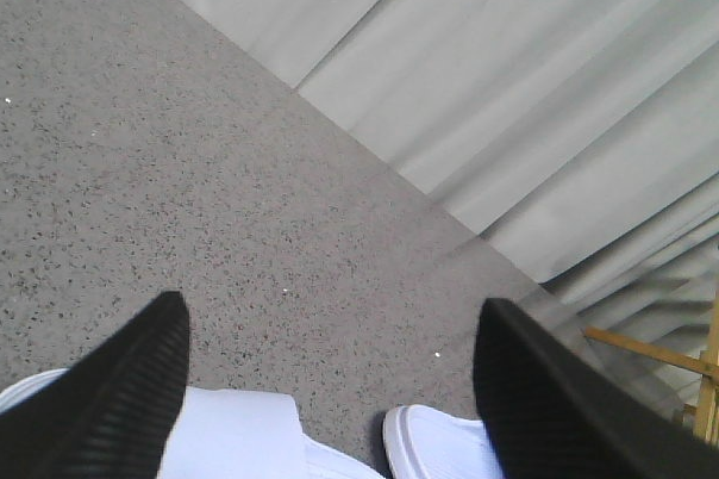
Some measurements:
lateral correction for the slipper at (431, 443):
Right.
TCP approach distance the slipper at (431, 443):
19.6 centimeters.
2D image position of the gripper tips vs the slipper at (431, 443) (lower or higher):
Higher.
